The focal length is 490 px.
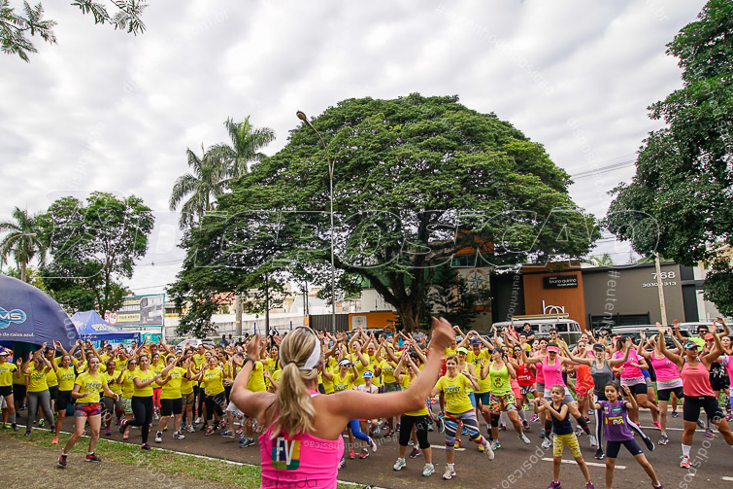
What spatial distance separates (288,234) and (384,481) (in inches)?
737

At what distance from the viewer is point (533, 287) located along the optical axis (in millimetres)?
32595

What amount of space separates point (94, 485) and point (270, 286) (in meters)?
19.7

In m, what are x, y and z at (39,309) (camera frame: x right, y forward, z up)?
(-9.44, 13.41, -1.87)

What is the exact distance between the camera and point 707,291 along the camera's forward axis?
59.6 feet

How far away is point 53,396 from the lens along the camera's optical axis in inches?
473

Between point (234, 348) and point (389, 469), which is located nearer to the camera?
point (389, 469)

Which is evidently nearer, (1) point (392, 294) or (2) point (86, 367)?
(2) point (86, 367)

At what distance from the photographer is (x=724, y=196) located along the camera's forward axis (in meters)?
16.7

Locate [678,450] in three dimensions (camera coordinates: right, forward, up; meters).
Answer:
(5.18, 8.31, -3.45)

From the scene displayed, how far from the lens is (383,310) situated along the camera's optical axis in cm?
3860

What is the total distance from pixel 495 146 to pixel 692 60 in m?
8.40

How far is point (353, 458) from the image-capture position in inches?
325

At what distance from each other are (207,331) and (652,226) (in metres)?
25.5

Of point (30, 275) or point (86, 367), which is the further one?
point (30, 275)

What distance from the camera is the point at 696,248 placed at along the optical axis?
697 inches

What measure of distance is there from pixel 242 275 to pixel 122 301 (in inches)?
463

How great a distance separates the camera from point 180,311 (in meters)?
30.4

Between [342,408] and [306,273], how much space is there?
23.6 metres

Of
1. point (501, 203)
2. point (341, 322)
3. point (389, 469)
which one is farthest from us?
point (341, 322)

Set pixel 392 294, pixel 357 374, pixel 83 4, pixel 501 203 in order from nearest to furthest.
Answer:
pixel 83 4, pixel 357 374, pixel 501 203, pixel 392 294

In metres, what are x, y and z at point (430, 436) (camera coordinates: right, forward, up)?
(1.32, 10.09, -4.00)

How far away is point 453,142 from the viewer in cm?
2482
